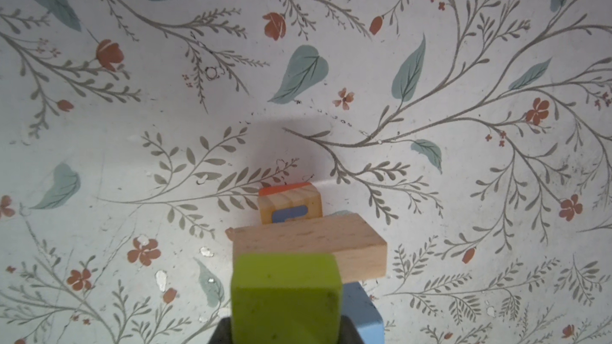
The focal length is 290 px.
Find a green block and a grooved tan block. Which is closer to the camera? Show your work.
Green block: pixel (287, 288), depth ~ 7.5 cm
Grooved tan block: pixel (341, 235), depth ~ 11.8 cm
Depths: 7.5 < 11.8
Closer to the camera: green block
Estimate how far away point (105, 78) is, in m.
0.134
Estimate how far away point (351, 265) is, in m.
0.111
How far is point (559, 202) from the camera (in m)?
0.196
